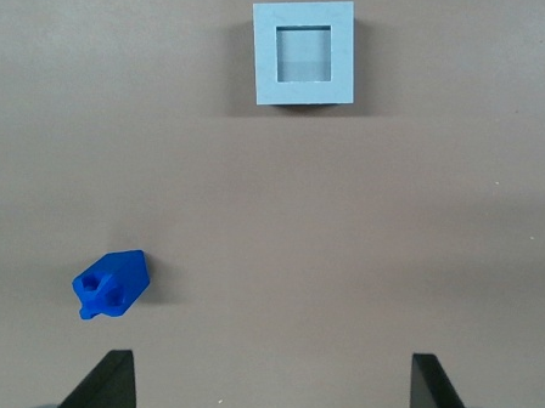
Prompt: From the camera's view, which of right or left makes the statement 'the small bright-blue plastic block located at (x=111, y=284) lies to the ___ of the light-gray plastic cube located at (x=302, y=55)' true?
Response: Left.

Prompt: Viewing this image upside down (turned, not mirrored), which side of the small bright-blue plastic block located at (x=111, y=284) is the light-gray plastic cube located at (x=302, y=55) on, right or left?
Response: Left.

